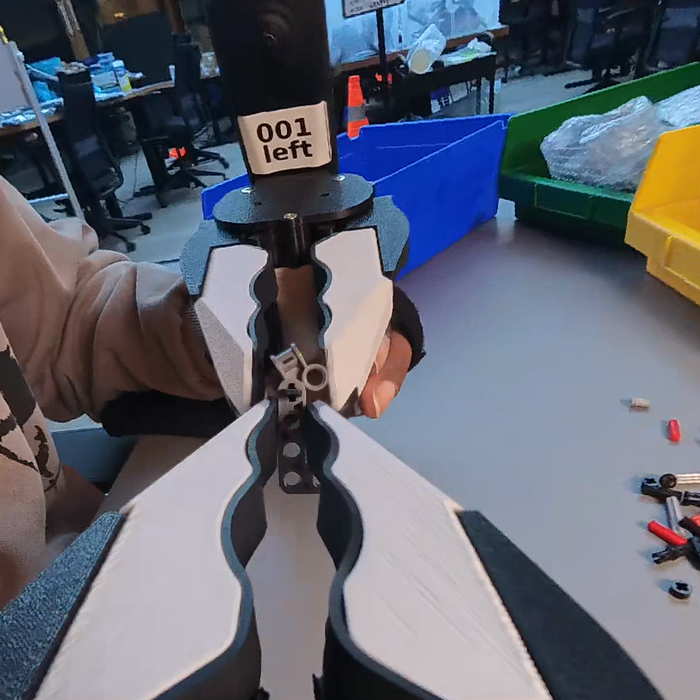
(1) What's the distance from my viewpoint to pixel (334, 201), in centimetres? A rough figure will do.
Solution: 25 centimetres
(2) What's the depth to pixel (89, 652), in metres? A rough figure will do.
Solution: 0.06 metres
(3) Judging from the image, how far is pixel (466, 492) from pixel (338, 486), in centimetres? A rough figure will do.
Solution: 21 centimetres
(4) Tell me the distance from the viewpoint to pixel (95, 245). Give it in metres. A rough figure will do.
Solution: 0.45 metres
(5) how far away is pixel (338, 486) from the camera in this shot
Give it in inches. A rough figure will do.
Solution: 4 inches
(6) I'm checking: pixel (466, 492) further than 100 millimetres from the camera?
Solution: yes
